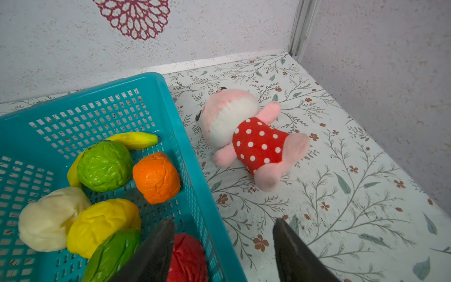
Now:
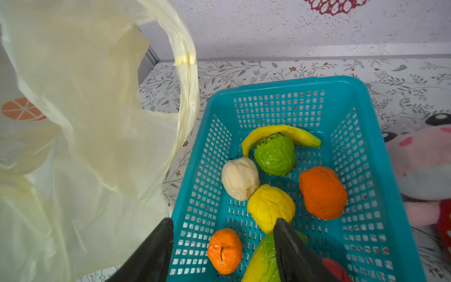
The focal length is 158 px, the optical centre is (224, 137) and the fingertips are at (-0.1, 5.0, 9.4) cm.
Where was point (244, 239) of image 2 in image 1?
out of view
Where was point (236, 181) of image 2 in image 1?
[38, 223]
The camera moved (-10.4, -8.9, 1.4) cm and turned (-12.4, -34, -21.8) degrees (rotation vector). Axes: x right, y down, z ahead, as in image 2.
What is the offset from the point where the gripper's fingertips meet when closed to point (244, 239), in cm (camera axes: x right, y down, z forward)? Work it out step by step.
In image 1: out of view, so can't triangulate
Estimated depth: about 27.1 cm
Right of the camera: about 3.4 cm
Down from the camera: about 16.4 cm
Offset = (right, down, depth) - fingertips = (3.4, 16.4, 27.1) - (-0.1, 5.0, 9.4) = (3.5, 11.4, 17.7) cm
Is that point where the fingertips would close? no
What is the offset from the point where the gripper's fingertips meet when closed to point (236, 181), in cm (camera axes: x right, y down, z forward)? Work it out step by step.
In image 1: (38, 223)
Lens distortion: small
Without the rotation = (38, 223) rotated by (12.4, 34, 21.8) degrees = (176, 129)
Shift in x = 176 - 236 = -60 px
Pixels from centre = 176 - 224 = -48 px
Depth = (focal length * move right - pixels from centre * move ahead) / shift = (158 * (-10.4) - (-48) * 1.4) / (-60) = (-1643.2 - (-67.2)) / (-60) = -1576 / (-60) = 26.3 cm
Right of the camera: about 2.1 cm
Down from the camera: about 6.9 cm
Offset = (right, down, depth) - fingertips = (2.1, 6.9, 26.3) - (-0.1, 5.0, 9.4) = (2.2, 1.9, 16.9) cm
Is that point where the fingertips would close? no
